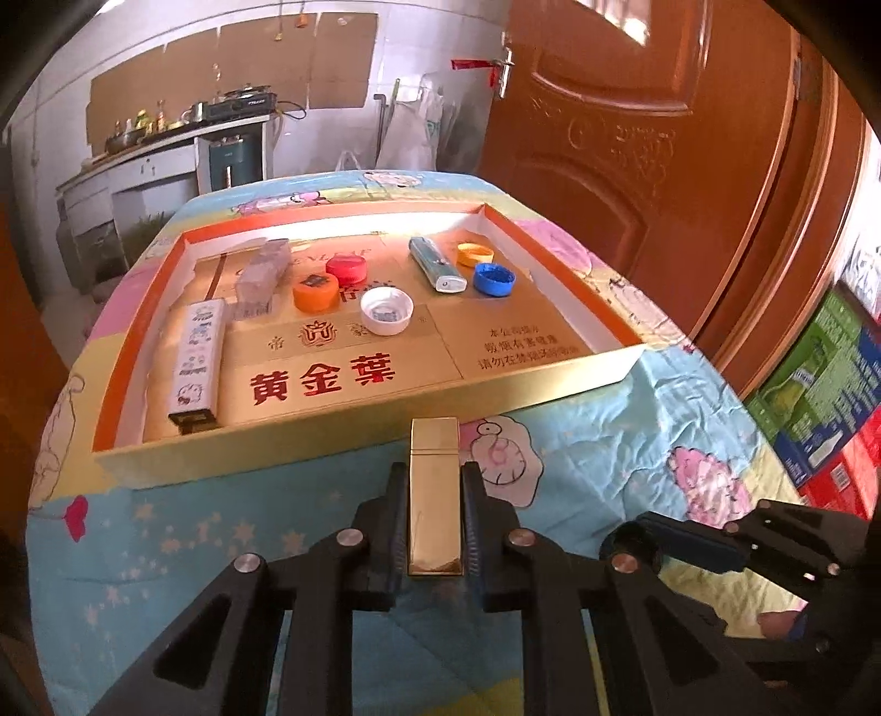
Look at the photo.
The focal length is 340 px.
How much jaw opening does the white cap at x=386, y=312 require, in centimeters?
approximately 3.0 centimeters
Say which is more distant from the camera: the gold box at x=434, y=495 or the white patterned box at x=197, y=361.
the white patterned box
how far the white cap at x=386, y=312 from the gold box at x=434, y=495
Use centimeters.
approximately 11.7 centimeters
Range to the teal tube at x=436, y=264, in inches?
approximately 9.1 inches
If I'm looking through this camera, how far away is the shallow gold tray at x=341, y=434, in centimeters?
approximately 13.3 centimeters
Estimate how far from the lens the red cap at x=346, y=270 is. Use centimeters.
approximately 21.4 centimeters
